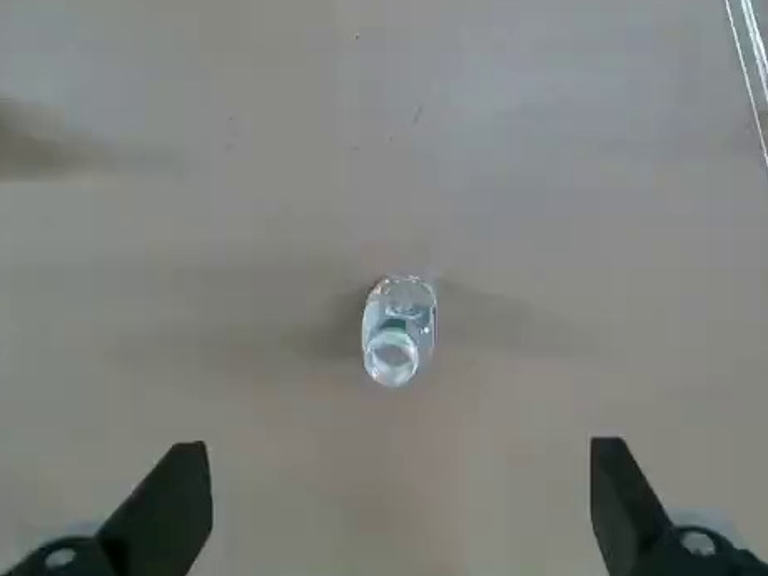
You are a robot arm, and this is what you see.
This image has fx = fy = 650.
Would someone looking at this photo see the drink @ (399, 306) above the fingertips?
Yes.

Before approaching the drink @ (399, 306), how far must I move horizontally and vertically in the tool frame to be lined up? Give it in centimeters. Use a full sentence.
To center the drink @ (399, 306) on the tool axis, the gripper moves 2.9 cm left and 7.2 cm down.

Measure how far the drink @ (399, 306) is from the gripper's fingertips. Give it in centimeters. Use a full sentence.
Distance from the claw tips to the drink @ (399, 306) is estimated at 41.4 cm.

